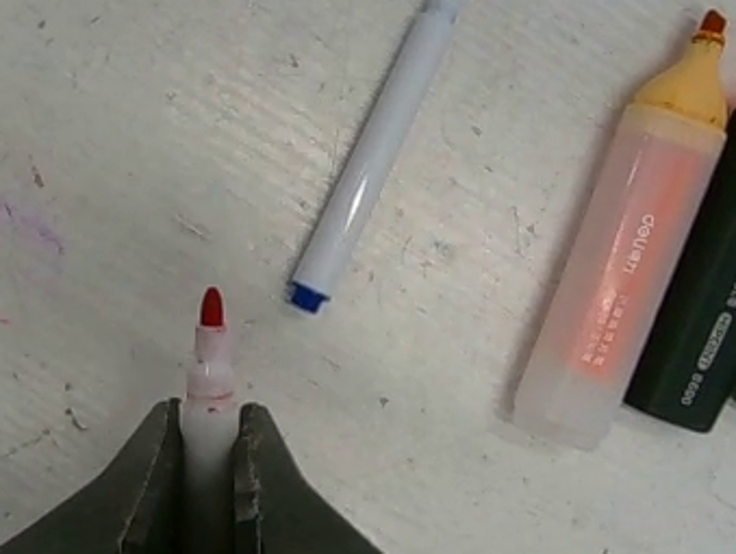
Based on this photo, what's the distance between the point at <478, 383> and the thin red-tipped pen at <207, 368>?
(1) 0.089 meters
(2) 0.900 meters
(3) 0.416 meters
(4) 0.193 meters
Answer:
(1)
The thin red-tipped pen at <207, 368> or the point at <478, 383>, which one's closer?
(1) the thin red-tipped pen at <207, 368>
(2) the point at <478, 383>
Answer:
(1)
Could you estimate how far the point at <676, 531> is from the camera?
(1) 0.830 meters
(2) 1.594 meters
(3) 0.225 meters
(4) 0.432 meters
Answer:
(3)
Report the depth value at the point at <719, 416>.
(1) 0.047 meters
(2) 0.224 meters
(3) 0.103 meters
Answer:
(2)
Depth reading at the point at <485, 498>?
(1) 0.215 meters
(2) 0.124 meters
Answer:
(1)
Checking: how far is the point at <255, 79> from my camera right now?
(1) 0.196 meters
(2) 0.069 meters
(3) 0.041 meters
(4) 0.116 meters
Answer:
(1)
